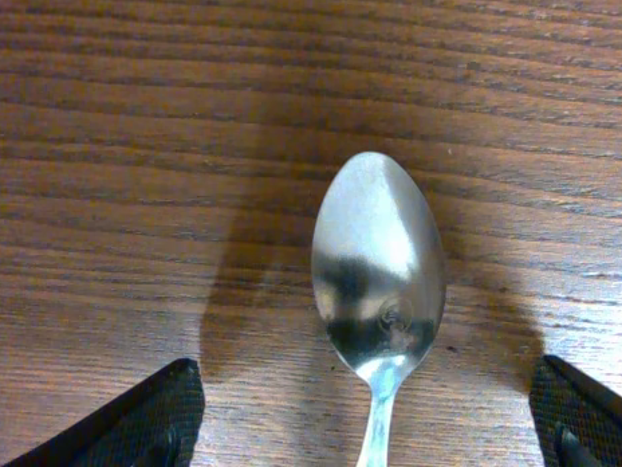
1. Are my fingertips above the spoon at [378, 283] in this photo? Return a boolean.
False
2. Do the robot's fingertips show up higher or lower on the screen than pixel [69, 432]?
Higher
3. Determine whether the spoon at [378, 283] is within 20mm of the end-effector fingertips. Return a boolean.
False
